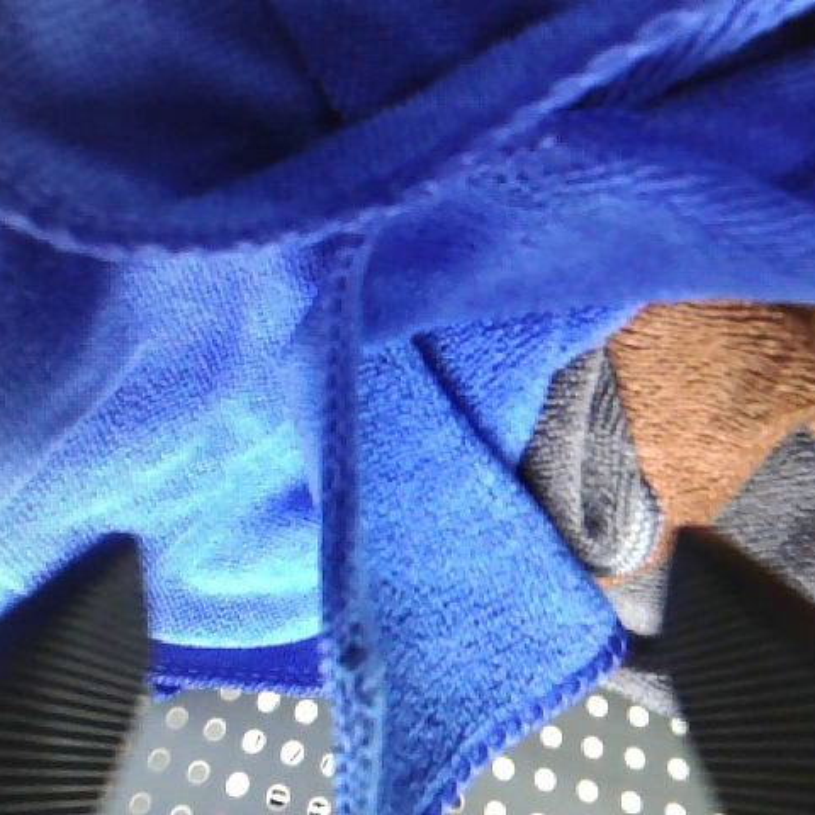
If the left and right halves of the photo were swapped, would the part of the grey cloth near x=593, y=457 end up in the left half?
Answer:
Yes
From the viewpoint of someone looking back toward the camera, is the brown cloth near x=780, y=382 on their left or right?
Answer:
Left
